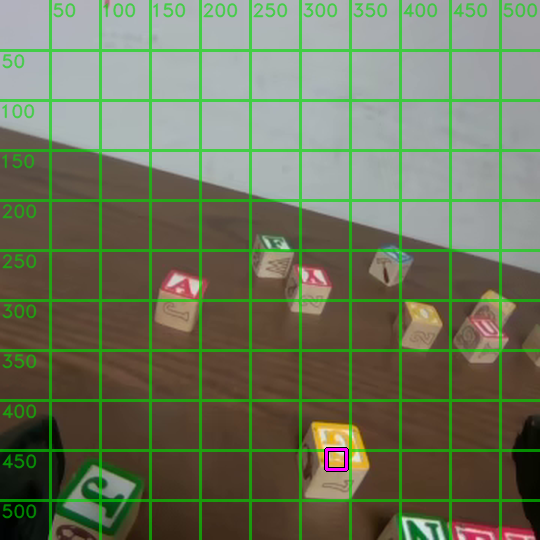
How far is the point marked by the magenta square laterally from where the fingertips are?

Right: 29 mm.

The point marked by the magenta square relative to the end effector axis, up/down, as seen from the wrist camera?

Down: 141 mm.

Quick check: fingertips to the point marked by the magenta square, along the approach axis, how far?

127 mm.

